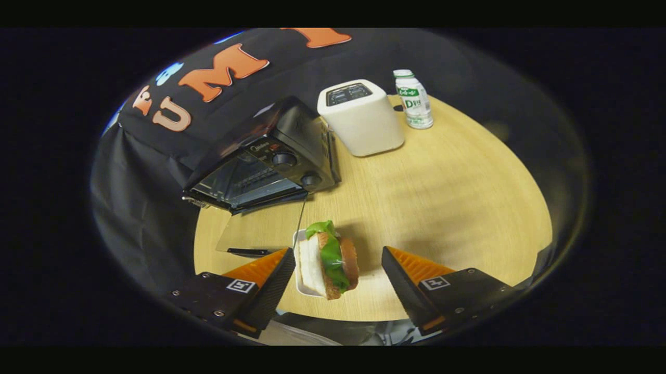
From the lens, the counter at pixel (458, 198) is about 25 centimeters away.
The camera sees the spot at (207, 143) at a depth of 71 centimeters.
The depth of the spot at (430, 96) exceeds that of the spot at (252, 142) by 20 centimeters.
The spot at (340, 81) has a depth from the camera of 49 centimeters.
